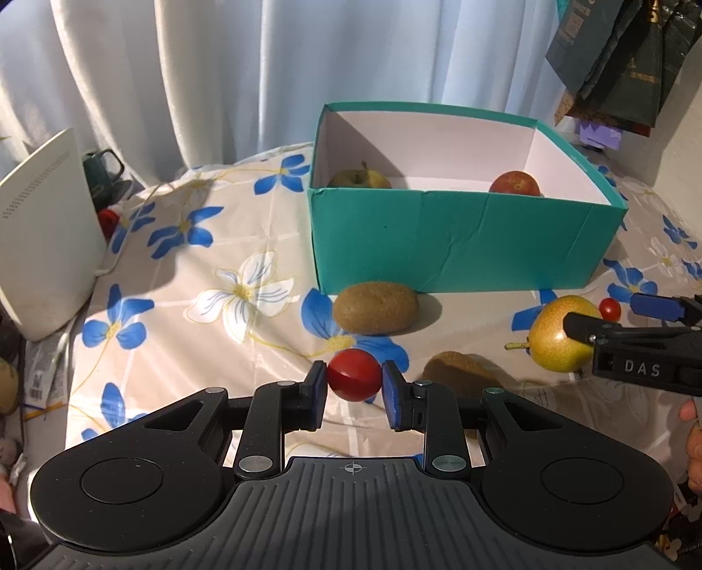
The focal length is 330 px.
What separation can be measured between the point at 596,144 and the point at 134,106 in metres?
0.766

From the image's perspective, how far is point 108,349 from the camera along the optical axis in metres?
0.247

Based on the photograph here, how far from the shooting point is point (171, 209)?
38.6cm

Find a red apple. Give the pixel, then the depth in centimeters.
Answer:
(515, 183), 32.6 centimeters

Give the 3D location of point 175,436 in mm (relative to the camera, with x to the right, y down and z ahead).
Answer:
(-42, 35, 65)

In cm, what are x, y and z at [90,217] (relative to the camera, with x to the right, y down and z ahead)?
(-33.0, -9.1, 31.1)

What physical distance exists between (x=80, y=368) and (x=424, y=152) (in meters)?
0.464

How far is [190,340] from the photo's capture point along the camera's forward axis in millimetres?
256

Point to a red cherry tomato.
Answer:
(354,377)

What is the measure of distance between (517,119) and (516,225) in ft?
0.723

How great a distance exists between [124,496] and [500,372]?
25.2 centimetres

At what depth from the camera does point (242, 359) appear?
244 millimetres

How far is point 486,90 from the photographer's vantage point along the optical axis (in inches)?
20.17

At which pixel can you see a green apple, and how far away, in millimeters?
(360, 179), 310 millimeters

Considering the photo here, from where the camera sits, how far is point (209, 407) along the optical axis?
0.269 ft

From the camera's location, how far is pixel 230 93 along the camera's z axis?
0.412 meters

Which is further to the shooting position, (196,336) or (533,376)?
(196,336)

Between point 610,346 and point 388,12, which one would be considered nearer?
point 610,346

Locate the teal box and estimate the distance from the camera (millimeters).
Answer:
(461, 236), 235 millimeters

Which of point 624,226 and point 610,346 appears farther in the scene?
point 624,226

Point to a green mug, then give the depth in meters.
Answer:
(104, 170), 0.400 meters

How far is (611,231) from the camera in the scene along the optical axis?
227 millimetres
